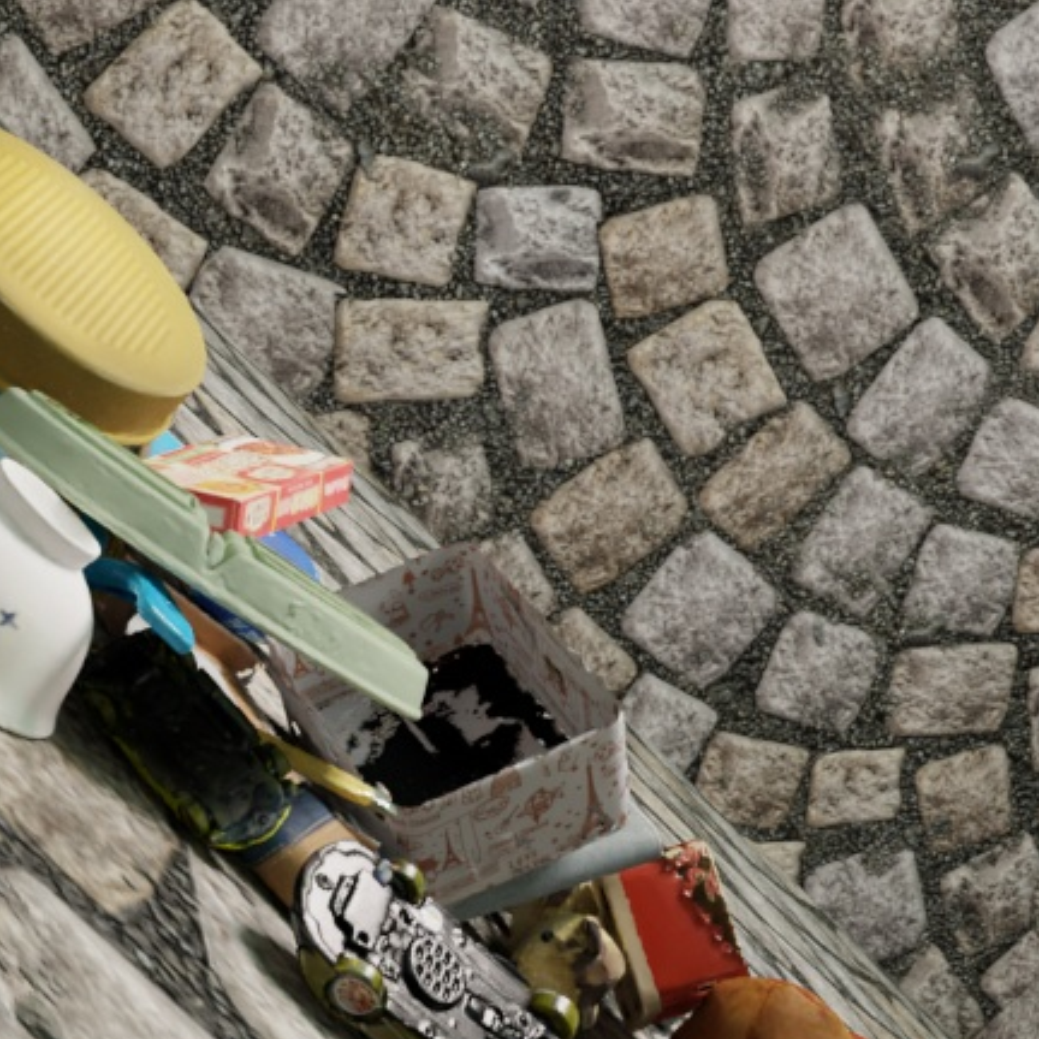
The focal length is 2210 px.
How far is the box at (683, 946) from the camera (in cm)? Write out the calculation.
Edges: (639, 862), (687, 1012)
Physical span: about 8.8 cm
Span in the image = sqrt((687 - 639)^2 + (1012 - 862)^2) = 157 px
Depth = focal length * physical span / span in the image = 2210 * 8.8 / 157 = 123.9 cm
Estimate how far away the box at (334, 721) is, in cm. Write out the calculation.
Edges: (347, 585), (585, 847)
Physical span: about 17.6 cm
Span in the image = sqrt((585 - 347)^2 + (847 - 585)^2) = 354 px
Depth = focal length * physical span / span in the image = 2210 * 17.6 / 354 = 109.9 cm
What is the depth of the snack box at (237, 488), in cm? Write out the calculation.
Edges: (146, 458), (350, 492)
Physical span: about 10.9 cm
Span in the image = sqrt((350 - 146)^2 + (492 - 458)^2) = 207 px
Depth = focal length * physical span / span in the image = 2210 * 10.9 / 207 = 116.4 cm
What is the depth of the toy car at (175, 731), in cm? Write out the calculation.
Edges: (106, 641), (269, 845)
Physical span: about 10.5 cm
Span in the image = sqrt((269 - 106)^2 + (845 - 641)^2) = 261 px
Depth = focal length * physical span / span in the image = 2210 * 10.5 / 261 = 88.9 cm
